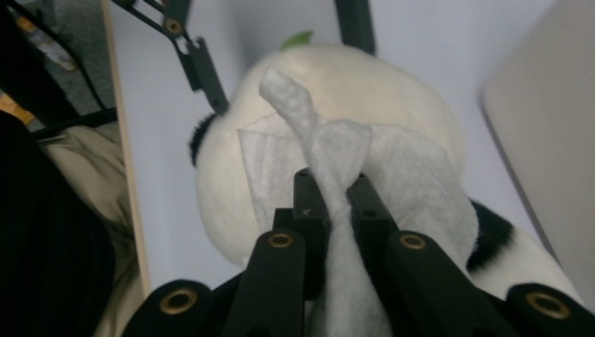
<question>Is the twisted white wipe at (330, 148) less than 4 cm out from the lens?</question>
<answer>no</answer>
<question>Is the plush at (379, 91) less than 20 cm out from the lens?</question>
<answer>yes</answer>
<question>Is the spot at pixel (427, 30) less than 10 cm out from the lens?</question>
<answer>no</answer>
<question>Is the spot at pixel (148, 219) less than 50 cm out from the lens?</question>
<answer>yes</answer>
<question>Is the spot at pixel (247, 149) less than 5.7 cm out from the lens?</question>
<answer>no</answer>
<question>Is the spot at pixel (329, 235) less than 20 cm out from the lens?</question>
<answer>yes</answer>
